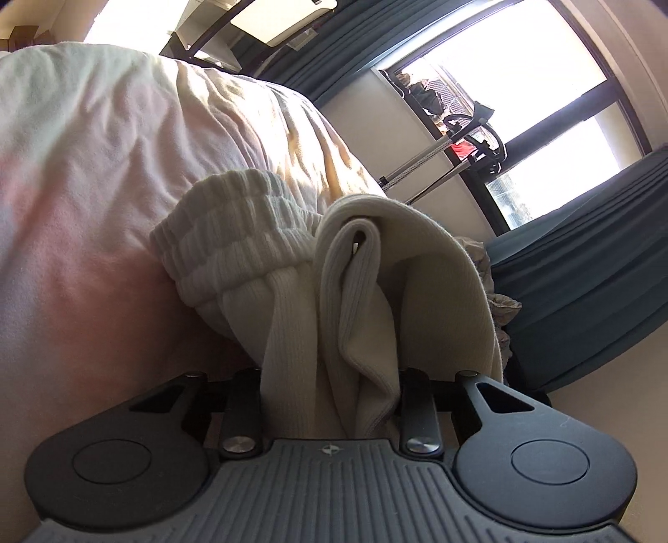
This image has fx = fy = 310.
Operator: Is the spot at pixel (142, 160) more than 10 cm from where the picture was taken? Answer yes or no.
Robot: yes
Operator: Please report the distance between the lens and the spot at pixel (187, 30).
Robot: 82.0 cm
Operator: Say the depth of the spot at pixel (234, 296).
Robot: 10.4 cm
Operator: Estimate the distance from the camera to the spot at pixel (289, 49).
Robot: 138.6 cm
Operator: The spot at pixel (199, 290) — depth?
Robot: 11.5 cm
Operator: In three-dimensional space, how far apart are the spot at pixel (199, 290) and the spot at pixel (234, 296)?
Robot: 2.2 cm
